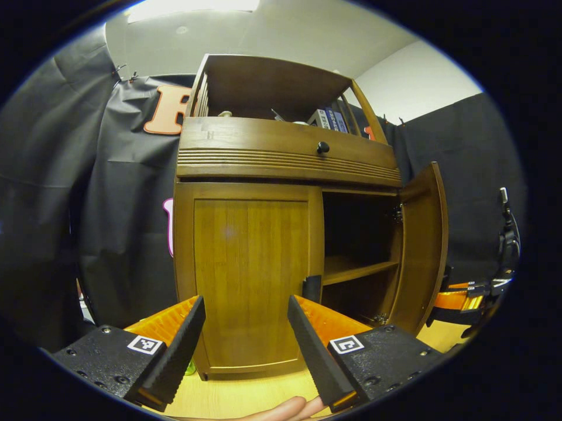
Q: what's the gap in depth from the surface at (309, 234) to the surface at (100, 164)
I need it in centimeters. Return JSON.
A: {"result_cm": 6.0}
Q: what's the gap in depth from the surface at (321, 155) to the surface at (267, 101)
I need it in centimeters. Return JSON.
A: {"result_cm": 32.5}
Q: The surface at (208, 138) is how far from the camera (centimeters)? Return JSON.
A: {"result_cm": 29.5}
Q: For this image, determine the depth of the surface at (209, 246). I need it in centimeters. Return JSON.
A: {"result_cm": 27.2}
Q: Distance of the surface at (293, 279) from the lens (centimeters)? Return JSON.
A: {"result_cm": 31.1}
